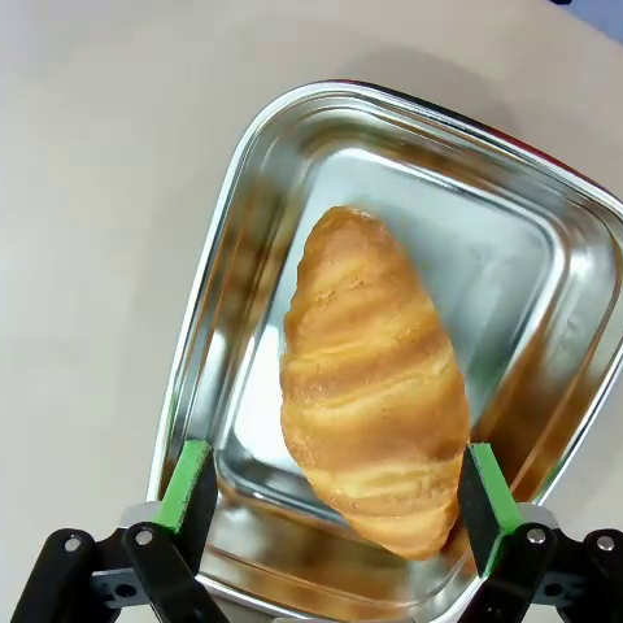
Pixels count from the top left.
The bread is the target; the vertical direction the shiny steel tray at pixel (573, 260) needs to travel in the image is down.
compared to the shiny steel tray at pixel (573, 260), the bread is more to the left in this shot.
